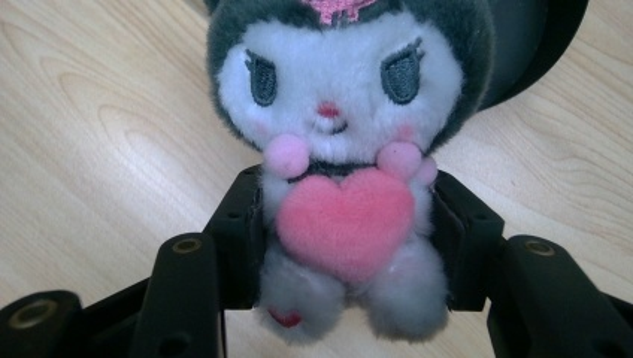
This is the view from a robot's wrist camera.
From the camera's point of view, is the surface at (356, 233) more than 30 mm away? yes
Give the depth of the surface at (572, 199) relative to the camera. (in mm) 185
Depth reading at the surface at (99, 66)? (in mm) 186
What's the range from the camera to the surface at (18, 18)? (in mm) 187
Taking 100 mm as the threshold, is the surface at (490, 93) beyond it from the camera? yes
